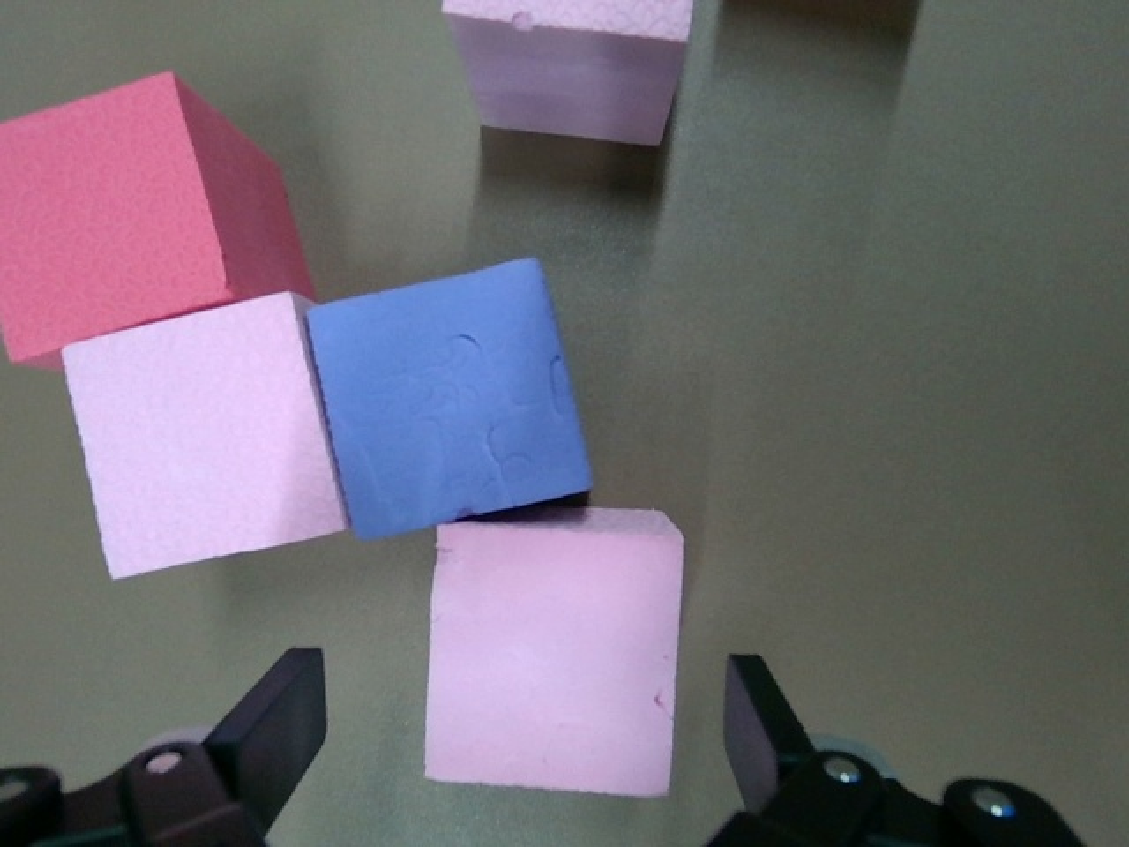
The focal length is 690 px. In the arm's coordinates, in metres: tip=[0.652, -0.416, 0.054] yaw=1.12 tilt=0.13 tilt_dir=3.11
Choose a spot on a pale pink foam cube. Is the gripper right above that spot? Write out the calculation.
Pale pink foam cube: pixel (556, 650)
Spot straight below the gripper: (527, 688)
Error right in the picture ~ 0.008 m
Error up in the picture ~ 0.009 m
Picture right, in the arm's axes = (cos(yaw), sin(yaw)) = (cos(1.12), sin(1.12)) = (0.436, 0.900)
Picture up, in the arm's axes = (-sin(yaw), cos(yaw)) = (-0.900, 0.436)
Move = error right * picture right + error up * picture up = 0.008 * (0.436, 0.900) + 0.009 * (-0.900, 0.436) = (-0.005, 0.011) m
Goal = tip + move = (0.652, -0.416) + (-0.005, 0.011) = (0.647, -0.405) m
Distance to move = sqrt((-0.005)**2 + 0.011**2) = 0.012 m
Lined up (within 0.02 m)? 0.012 < 0.02, so yes
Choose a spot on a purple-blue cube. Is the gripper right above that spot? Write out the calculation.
Purple-blue cube: pixel (450, 422)
Spot straight below the gripper: (527, 688)
Error right in the picture ~ -0.018 m
Error up in the picture ~ 0.065 m
Picture right, in the arm's axes = (cos(yaw), sin(yaw)) = (cos(1.12), sin(1.12)) = (0.436, 0.900)
Picture up, in the arm's axes = (-sin(yaw), cos(yaw)) = (-0.900, 0.436)
Move = error right * picture right + error up * picture up = -0.018 * (0.436, 0.900) + 0.065 * (-0.900, 0.436) = (-0.066, 0.012) m
Goal = tip + move = (0.652, -0.416) + (-0.066, 0.012) = (0.586, -0.404) m
Distance to move = sqrt((-0.066)**2 + 0.012**2) = 0.067 m
Lined up (within 0.02 m)? 0.067 >= 0.02, so no
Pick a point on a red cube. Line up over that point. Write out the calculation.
Red cube: pixel (133, 212)
Spot straight below the gripper: (527, 688)
Error right in the picture ~ -0.097 m
Error up in the picture ~ 0.118 m
Picture right, in the arm's axes = (cos(yaw), sin(yaw)) = (cos(1.12), sin(1.12)) = (0.436, 0.900)
Picture up, in the arm's axes = (-sin(yaw), cos(yaw)) = (-0.900, 0.436)
Move = error right * picture right + error up * picture up = -0.097 * (0.436, 0.900) + 0.118 * (-0.900, 0.436) = (-0.148, -0.036) m
Goal = tip + move = (0.652, -0.416) + (-0.148, -0.036) = (0.504, -0.452) m
Distance to move = sqrt((-0.148)**2 + (-0.036)**2) = 0.152 m
Lined up to begin with (within 0.02 m)? 0.152 >= 0.02, so no
